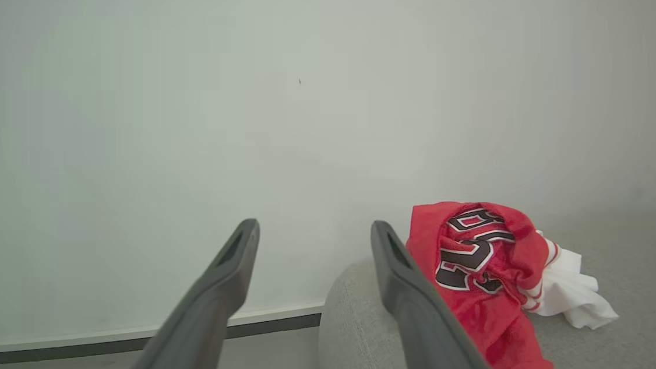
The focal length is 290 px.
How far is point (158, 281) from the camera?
0.615 m

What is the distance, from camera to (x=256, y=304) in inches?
26.45

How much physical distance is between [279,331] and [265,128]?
1.666 feet

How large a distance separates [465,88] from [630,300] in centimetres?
45.4

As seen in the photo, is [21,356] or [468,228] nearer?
[468,228]

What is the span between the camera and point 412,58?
568mm

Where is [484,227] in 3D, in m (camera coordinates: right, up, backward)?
(0.140, -0.038, -0.257)

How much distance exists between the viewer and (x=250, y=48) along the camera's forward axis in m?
0.521

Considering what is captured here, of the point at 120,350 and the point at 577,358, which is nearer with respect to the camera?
the point at 577,358

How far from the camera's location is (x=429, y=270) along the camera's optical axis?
24.9 centimetres

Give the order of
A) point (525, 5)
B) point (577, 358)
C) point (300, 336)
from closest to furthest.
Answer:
point (577, 358)
point (525, 5)
point (300, 336)

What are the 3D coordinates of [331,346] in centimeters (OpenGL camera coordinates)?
(0.4, -20.3, -33.9)

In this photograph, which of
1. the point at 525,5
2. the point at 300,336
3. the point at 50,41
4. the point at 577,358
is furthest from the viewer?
the point at 300,336

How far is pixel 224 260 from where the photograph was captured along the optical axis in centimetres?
8.4

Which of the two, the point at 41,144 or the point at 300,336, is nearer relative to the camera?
the point at 41,144

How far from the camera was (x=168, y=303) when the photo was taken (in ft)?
2.078

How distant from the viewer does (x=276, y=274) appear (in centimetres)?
65.9

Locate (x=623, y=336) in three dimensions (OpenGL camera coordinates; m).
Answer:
(0.254, -0.129, -0.227)

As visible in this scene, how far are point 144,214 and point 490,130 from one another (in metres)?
0.752

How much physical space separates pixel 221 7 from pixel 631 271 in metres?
0.680

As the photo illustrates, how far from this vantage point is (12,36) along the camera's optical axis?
45.4cm

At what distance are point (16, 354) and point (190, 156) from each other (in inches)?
26.82

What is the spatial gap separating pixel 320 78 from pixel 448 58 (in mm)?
251
